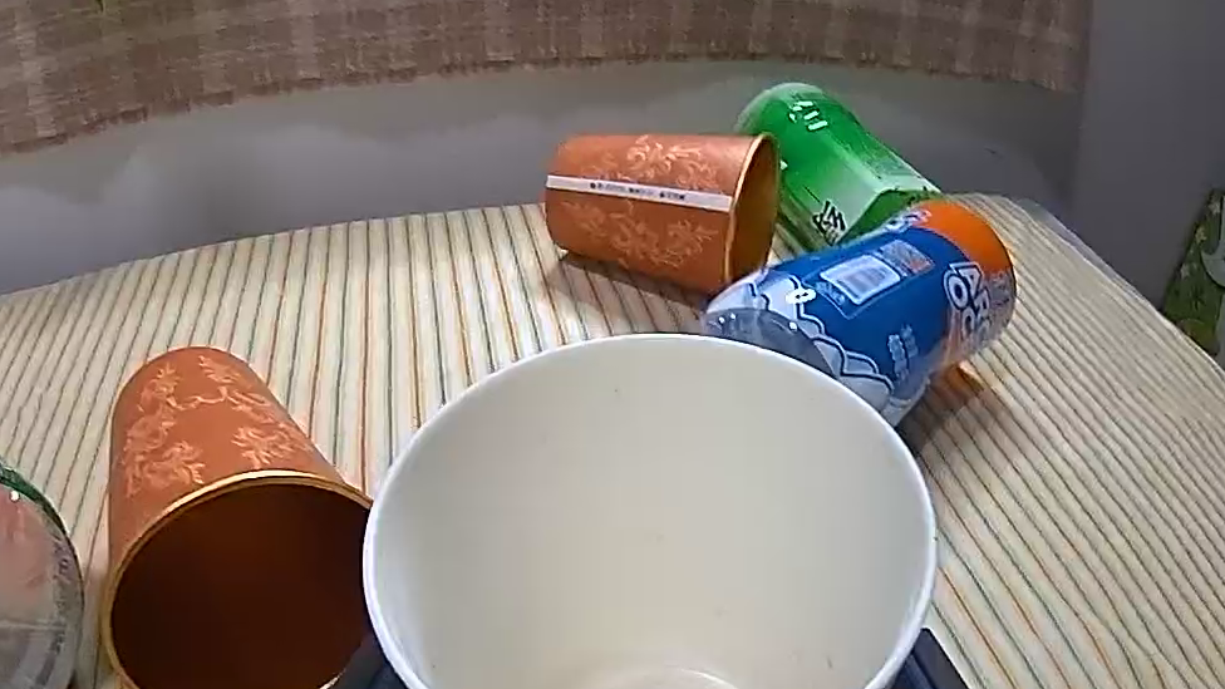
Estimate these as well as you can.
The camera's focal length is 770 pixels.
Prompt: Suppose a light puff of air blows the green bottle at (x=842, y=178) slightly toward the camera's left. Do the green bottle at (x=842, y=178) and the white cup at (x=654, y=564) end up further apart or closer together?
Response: Closer together.

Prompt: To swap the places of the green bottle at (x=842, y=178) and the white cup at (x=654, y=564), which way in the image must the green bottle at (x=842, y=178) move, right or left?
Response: Left.

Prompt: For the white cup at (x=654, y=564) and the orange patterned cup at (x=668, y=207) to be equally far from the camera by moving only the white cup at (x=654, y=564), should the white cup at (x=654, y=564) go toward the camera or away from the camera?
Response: Away from the camera.

